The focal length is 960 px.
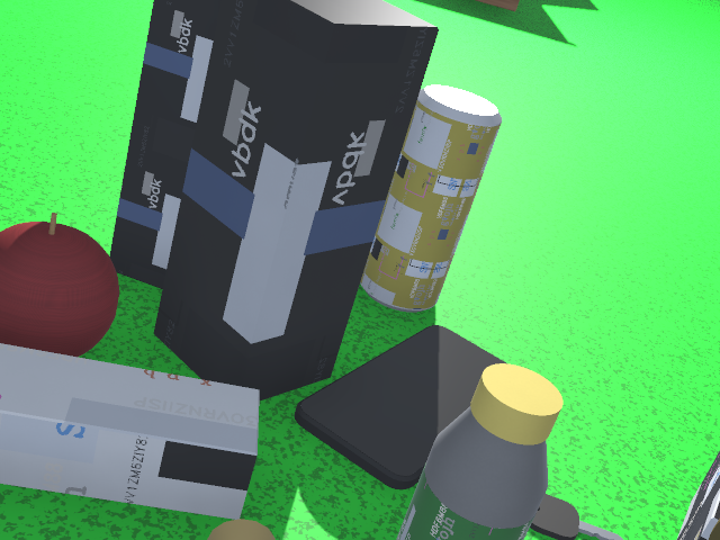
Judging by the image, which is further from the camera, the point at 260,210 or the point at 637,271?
the point at 637,271

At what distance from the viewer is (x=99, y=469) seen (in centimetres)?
38.5

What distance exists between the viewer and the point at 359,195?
0.450m

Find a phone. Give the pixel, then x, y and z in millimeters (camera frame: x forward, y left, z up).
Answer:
[397, 404], at (496, -19, -70)

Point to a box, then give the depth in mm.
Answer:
(287, 185), 415 mm

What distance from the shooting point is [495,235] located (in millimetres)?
750

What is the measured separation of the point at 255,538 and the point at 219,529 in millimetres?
15

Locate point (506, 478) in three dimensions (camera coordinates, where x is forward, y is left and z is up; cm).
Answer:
(33.4, -5.1, -7.3)

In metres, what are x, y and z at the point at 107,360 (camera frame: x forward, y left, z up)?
(0.476, 0.125, -0.045)

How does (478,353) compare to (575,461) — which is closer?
(575,461)

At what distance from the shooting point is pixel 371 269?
23.52 inches

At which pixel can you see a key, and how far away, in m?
(565, 521), 0.458 m

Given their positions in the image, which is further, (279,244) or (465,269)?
(465,269)

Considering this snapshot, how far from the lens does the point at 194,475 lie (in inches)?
15.35

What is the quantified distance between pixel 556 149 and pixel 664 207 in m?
0.132

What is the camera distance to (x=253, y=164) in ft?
1.404

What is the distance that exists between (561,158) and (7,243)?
66.2 centimetres

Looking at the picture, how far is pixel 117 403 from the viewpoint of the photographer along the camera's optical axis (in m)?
0.391

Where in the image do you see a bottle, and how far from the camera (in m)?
(488, 462), 0.334 m

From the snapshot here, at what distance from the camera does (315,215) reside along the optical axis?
434 millimetres

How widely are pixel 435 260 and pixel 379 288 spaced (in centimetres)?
4.0
